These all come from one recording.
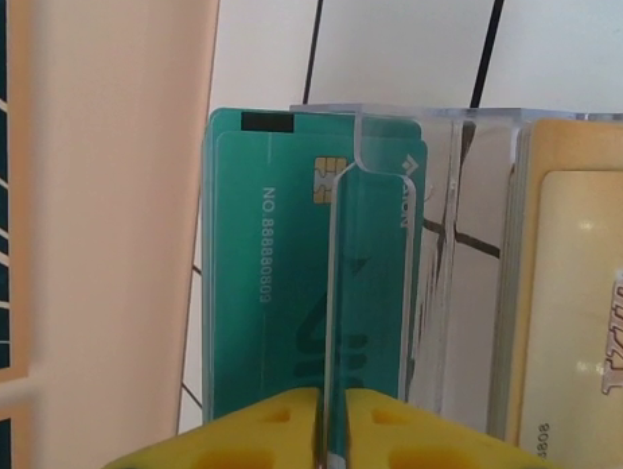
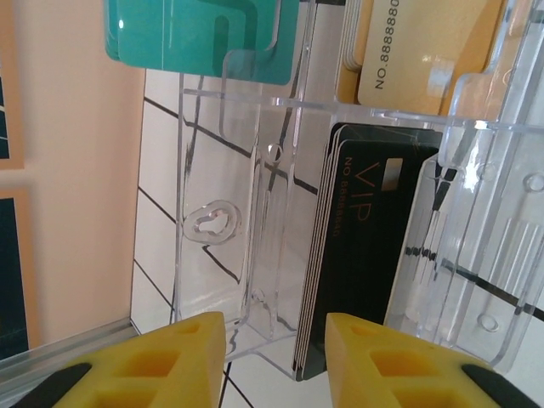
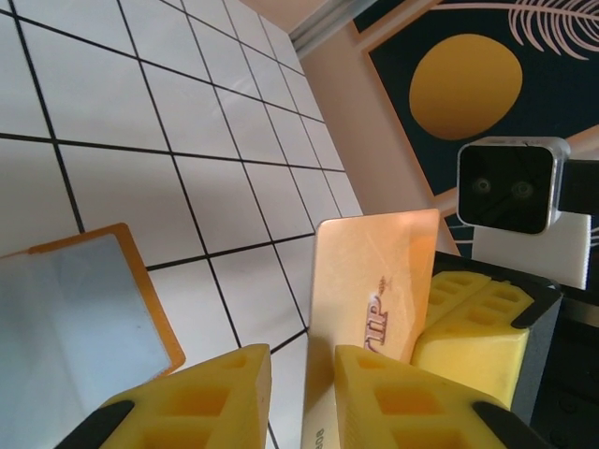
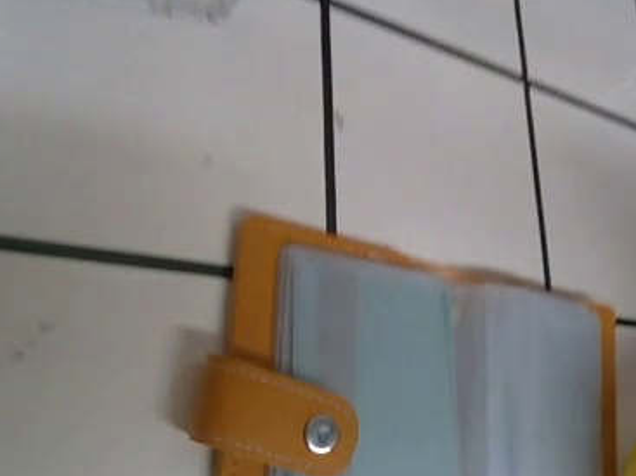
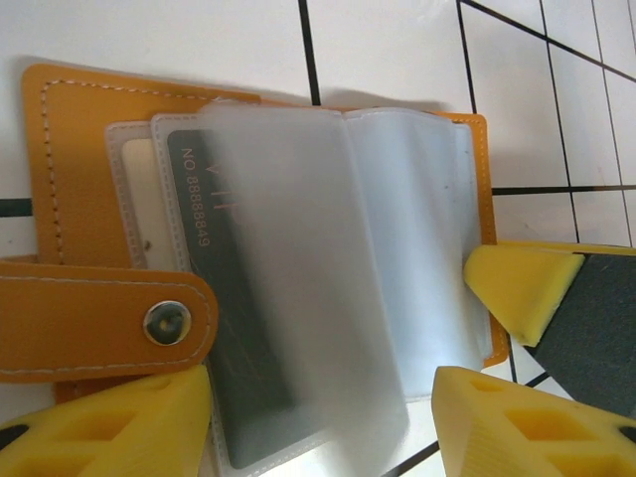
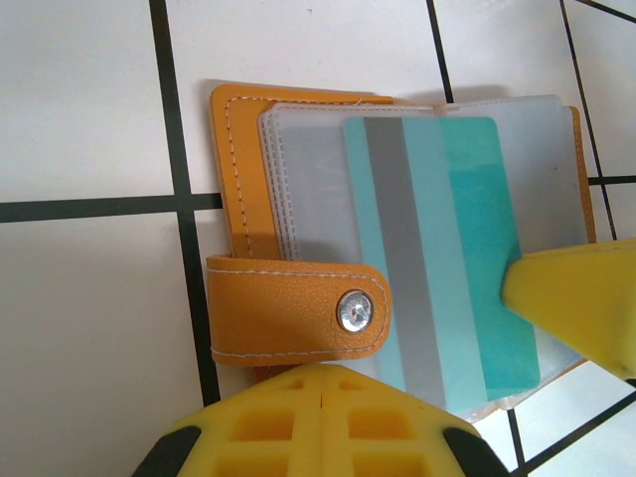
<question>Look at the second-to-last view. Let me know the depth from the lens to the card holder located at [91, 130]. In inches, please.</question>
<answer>~3.5 inches</answer>
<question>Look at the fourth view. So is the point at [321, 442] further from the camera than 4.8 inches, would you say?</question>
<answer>Yep</answer>
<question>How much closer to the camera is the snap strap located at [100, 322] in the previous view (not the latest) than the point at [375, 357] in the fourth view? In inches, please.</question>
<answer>4.8 inches</answer>
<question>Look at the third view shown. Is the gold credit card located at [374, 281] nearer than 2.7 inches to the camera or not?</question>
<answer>Nope</answer>
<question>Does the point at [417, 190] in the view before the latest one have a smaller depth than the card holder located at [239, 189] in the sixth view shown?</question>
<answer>Nope</answer>
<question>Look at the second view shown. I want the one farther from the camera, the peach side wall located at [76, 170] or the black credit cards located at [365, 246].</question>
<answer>The peach side wall</answer>
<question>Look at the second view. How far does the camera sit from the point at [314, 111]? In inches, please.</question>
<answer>~7.5 inches</answer>
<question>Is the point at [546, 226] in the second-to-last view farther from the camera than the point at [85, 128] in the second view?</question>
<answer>Nope</answer>
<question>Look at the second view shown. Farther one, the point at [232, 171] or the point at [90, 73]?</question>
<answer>The point at [90, 73]</answer>
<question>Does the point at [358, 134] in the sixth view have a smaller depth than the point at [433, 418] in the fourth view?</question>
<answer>Yep</answer>
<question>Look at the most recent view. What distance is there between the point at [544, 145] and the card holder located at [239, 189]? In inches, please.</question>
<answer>~4.4 inches</answer>
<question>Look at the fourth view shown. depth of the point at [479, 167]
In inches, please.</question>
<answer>~10.1 inches</answer>
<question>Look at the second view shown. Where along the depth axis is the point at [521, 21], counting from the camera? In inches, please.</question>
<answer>~4.8 inches</answer>
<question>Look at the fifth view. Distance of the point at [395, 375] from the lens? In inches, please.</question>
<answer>~4.9 inches</answer>
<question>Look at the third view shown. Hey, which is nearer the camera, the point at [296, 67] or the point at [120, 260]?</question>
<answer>The point at [120, 260]</answer>
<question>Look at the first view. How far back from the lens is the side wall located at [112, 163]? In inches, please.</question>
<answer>~14.0 inches</answer>
